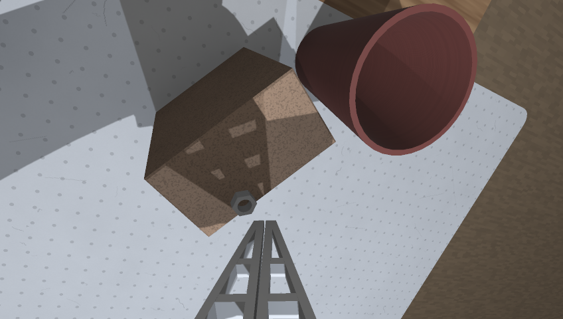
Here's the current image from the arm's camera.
From the lens, the nut near (244,208) is about fourteen centimetres away.
Of the box near (233,137) and the surface at (402,63), the lower depth value goes to the box near (233,137).
From where the picture was taken, the cup near (394,74) is about twenty centimetres away.
